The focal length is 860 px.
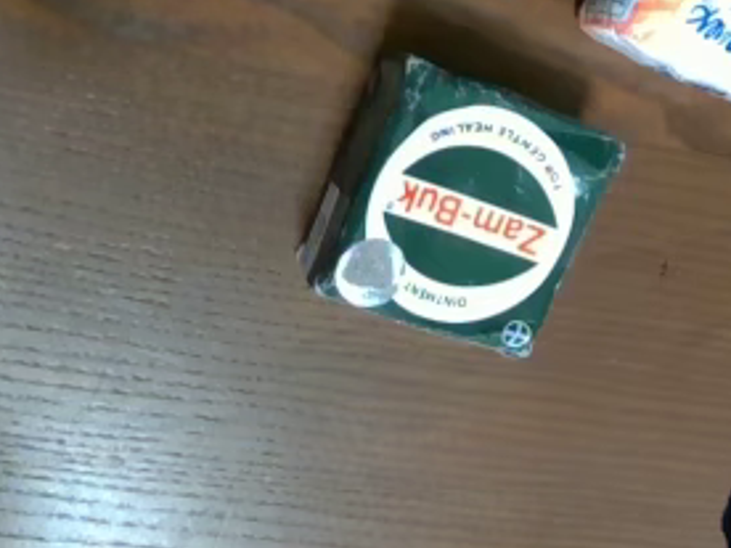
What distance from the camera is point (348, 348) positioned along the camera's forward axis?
24.2 cm

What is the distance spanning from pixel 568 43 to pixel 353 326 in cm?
9.7

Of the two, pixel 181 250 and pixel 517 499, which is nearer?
pixel 181 250

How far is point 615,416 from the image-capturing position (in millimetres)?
277

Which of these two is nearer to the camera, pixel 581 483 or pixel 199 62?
pixel 199 62

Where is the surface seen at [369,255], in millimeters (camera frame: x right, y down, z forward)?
(1, -5, 206)

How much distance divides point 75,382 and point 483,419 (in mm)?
118

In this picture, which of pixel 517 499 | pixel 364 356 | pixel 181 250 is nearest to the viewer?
pixel 181 250

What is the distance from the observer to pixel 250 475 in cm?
24.6

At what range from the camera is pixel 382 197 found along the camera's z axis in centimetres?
20.2

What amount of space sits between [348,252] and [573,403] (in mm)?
104

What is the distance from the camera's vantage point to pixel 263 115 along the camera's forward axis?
0.705ft

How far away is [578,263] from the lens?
0.256 m

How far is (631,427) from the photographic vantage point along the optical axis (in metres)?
0.280

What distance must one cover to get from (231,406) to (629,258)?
4.87 inches

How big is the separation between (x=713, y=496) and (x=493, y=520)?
8.0 cm

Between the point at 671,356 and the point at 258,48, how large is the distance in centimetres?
16.1

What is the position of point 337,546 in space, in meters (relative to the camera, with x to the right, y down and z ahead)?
(-0.009, 0.080, 0.262)

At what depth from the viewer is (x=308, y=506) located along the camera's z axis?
0.836ft

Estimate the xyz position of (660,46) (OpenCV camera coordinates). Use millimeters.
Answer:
(72, -56, 212)

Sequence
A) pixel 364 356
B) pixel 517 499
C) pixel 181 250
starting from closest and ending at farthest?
pixel 181 250 < pixel 364 356 < pixel 517 499

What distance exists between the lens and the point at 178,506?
0.794ft
